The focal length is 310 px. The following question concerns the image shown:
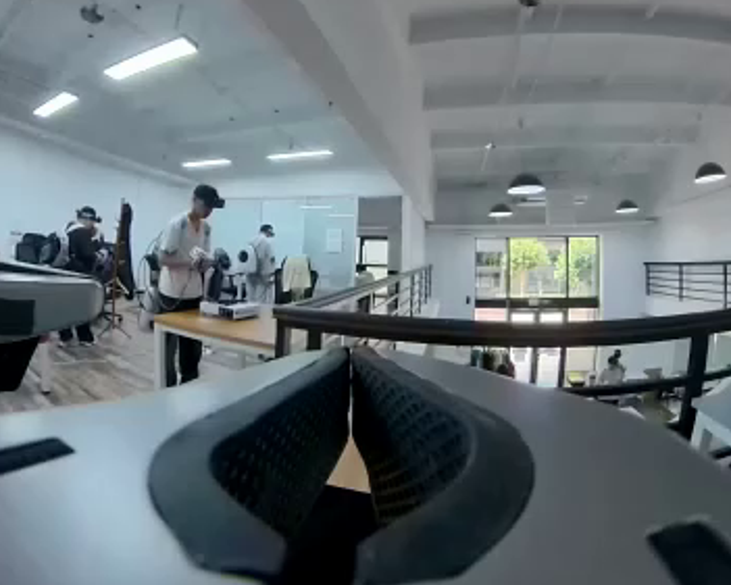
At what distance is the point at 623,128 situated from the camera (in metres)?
4.210

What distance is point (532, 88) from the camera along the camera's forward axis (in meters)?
3.494

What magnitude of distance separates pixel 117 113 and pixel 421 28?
5543mm

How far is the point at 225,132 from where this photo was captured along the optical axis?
16.868 feet

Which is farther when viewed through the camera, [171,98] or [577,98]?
[171,98]

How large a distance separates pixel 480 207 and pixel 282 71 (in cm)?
490.0

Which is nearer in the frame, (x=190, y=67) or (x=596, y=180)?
(x=190, y=67)

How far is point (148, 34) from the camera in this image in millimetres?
2357

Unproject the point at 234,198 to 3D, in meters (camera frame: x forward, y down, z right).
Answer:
(5.808, -1.779, -2.652)

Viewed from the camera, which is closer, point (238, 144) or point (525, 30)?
point (525, 30)

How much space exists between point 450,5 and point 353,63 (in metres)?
2.083

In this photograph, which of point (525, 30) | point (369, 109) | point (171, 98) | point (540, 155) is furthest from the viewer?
point (540, 155)

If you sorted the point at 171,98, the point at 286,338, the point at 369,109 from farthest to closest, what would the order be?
the point at 171,98, the point at 369,109, the point at 286,338

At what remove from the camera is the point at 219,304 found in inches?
80.17

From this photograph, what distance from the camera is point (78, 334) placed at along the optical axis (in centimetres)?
305.4

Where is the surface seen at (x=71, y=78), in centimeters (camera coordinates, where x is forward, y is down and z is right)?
(294.7, -293.3, -464.1)

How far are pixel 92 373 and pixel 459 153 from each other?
251.76 inches

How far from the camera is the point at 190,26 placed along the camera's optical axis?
232.8cm

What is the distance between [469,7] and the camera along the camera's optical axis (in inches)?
89.74

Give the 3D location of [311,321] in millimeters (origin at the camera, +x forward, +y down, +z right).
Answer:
(1195, 112, -200)

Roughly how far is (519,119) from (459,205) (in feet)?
8.273

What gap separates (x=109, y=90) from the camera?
3.468 meters

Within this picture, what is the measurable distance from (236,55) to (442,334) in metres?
4.003
